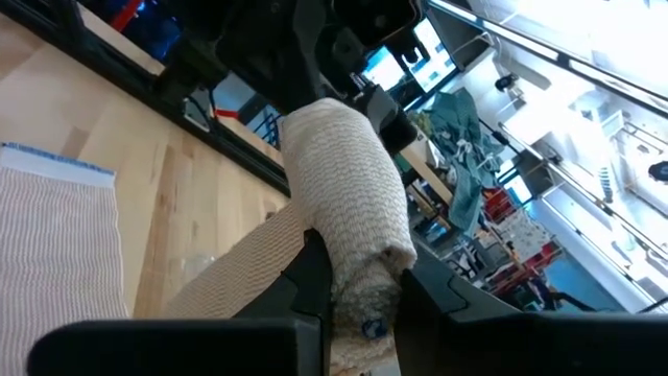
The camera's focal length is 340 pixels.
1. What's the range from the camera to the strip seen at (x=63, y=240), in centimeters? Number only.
30.1
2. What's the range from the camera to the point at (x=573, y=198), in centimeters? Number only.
465.3
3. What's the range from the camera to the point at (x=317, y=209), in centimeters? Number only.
10.0
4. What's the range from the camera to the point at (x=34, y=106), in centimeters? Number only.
37.5
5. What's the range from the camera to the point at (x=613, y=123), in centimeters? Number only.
376.7
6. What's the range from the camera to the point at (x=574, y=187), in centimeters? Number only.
457.7
